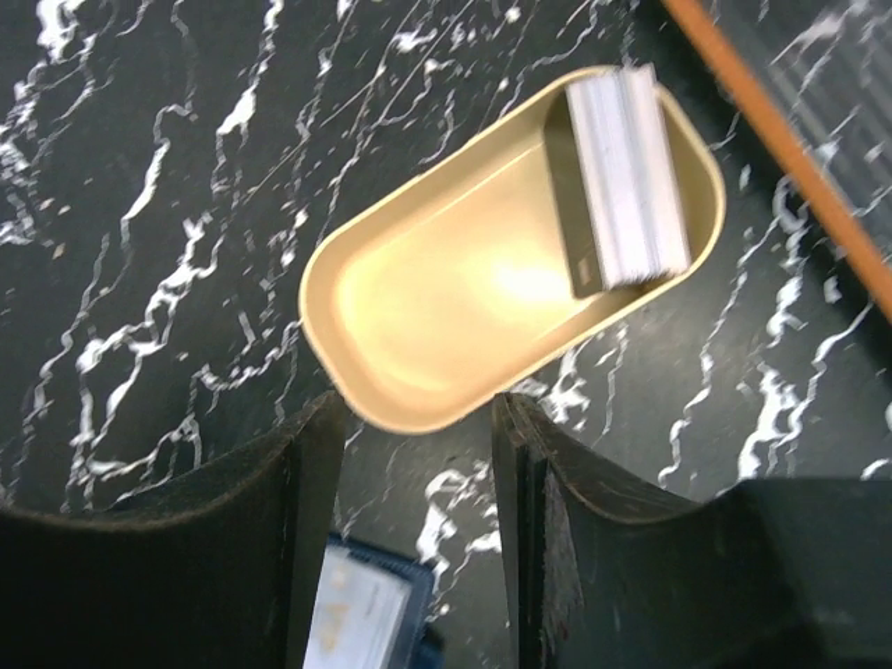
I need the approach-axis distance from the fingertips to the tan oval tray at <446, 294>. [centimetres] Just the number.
11.7
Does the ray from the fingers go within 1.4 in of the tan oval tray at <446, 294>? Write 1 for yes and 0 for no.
0
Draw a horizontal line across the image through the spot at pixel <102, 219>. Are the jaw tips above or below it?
below
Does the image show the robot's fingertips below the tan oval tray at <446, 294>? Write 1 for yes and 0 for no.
1
